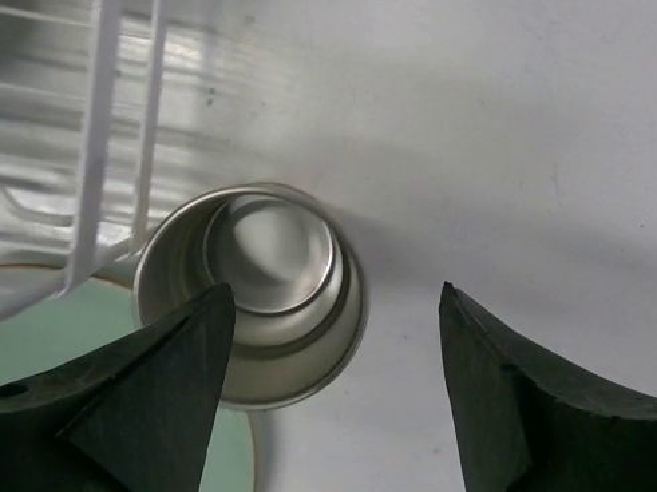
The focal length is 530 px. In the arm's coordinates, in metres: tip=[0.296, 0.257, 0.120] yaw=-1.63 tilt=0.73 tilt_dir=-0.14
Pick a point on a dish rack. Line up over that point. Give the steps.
Dish rack: pixel (50, 210)
Spot straight below the gripper: (328, 239)
Error right in the image ≈ -0.129 m
Error up in the image ≈ 0.015 m
Image right, in the arm's axes = (cos(yaw), sin(yaw)) = (cos(-1.63), sin(-1.63)) = (-0.059, -0.998)
Image up, in the arm's axes = (-sin(yaw), cos(yaw)) = (0.998, -0.059)
Move = error right × image right + error up × image up = -0.129 × (-0.059, -0.998) + 0.015 × (0.998, -0.059) = (0.023, 0.128) m
Goal = tip + move = (0.296, 0.257) + (0.023, 0.128) = (0.319, 0.385) m
Distance to move = √(0.023² + 0.128²) = 0.130 m
Already lined up (within 0.02 m)? 0.130 ≥ 0.02, so no
